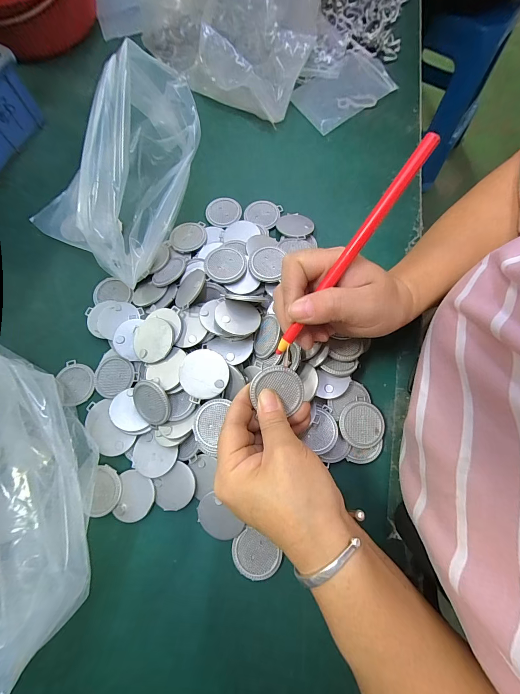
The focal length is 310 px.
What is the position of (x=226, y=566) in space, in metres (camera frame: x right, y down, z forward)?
(-0.028, 0.179, 0.250)

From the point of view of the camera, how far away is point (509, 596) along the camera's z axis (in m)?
0.134

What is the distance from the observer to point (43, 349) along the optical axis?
1.009 ft

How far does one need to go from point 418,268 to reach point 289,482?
0.195m

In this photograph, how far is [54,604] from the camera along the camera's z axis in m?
0.169

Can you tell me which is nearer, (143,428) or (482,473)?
(482,473)

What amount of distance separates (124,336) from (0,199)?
25.5cm

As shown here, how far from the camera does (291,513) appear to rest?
6.78 inches

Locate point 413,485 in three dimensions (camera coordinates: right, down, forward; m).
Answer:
(0.103, 0.093, 0.205)

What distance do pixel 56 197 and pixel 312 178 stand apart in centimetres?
30.6

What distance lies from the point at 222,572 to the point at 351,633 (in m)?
0.121

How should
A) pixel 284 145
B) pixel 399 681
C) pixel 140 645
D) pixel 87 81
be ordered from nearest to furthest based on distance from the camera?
pixel 399 681, pixel 140 645, pixel 284 145, pixel 87 81

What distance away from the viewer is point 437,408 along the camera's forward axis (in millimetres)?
201

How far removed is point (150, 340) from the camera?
27.5 centimetres

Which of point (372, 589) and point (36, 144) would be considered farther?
point (36, 144)

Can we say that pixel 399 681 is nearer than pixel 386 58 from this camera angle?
Yes

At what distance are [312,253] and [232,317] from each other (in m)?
0.092

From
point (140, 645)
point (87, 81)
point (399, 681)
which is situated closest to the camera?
point (399, 681)

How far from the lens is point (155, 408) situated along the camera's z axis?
0.262 metres

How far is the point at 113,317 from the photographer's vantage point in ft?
0.987

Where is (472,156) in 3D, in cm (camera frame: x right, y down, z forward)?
(85.4, -76.7, 122.7)

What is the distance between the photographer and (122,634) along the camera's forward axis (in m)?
0.238

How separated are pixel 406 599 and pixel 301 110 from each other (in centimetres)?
50.5
